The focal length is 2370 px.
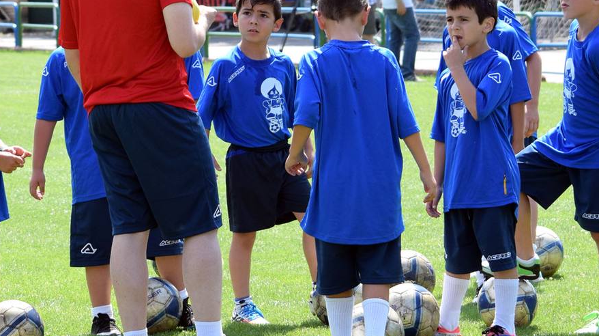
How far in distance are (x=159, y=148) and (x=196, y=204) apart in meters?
0.30

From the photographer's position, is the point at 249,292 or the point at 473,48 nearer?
the point at 473,48

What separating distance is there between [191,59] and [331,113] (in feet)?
9.79

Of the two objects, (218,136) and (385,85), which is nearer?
(385,85)

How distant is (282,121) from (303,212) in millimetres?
537

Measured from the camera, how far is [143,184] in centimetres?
973

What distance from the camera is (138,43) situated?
9629mm

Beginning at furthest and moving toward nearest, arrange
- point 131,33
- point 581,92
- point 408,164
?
point 408,164, point 581,92, point 131,33

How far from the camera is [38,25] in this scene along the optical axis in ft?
154

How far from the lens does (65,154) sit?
24740 millimetres

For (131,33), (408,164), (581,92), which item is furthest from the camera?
(408,164)

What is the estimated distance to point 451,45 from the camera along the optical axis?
11.5 meters

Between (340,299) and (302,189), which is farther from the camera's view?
(302,189)

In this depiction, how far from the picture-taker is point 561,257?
14.0 m

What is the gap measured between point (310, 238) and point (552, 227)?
4.19 metres

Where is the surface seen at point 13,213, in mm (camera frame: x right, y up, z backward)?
(-2277, -362, -18938)

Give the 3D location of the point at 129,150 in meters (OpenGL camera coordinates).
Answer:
(-0.69, 0.07, -9.67)

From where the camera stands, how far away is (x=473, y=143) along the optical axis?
10.8 metres

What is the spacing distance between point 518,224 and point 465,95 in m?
2.60

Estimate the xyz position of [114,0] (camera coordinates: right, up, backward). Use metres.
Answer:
(-0.75, 0.68, -9.59)

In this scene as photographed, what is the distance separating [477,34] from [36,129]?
93.6 inches

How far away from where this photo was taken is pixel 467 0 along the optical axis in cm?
1072

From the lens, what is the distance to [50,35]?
61845 mm
